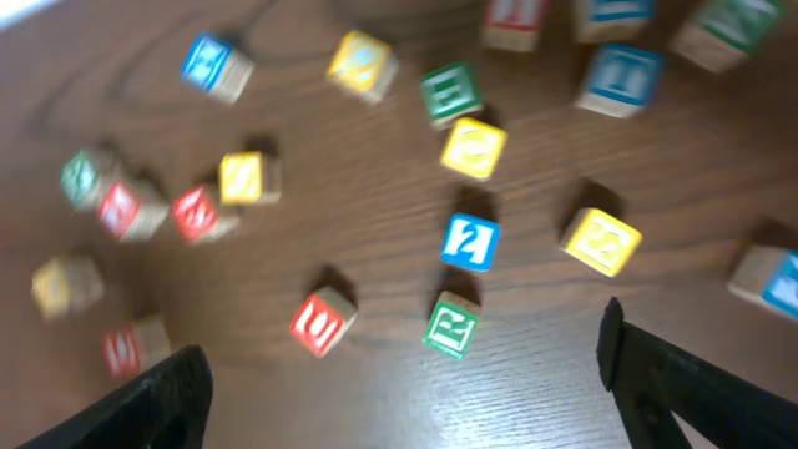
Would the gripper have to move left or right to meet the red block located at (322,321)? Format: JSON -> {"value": "left"}
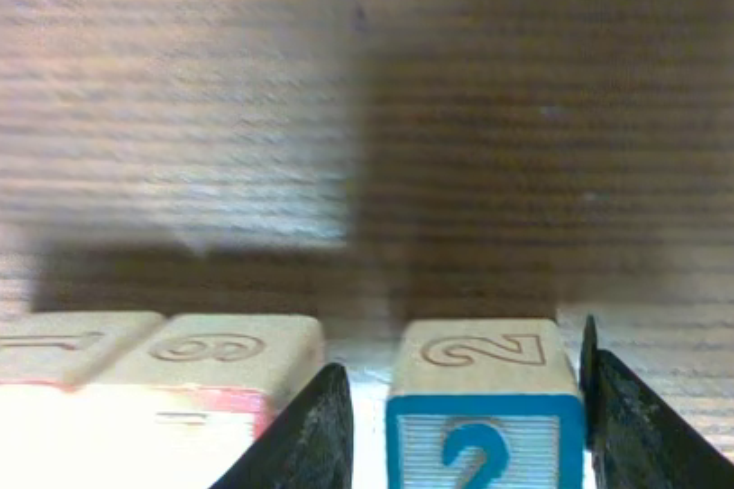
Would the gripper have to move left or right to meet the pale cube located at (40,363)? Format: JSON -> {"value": "left"}
